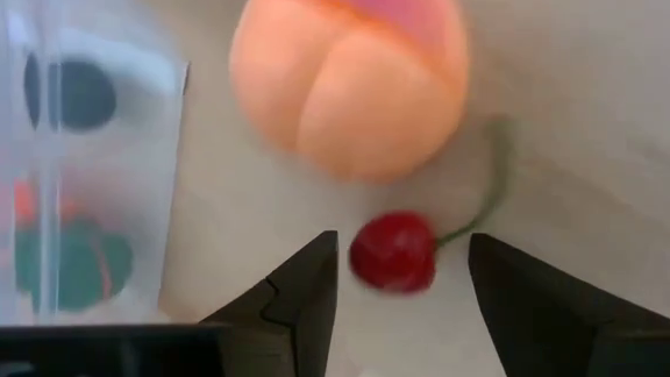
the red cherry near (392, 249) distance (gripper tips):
0.3 cm.
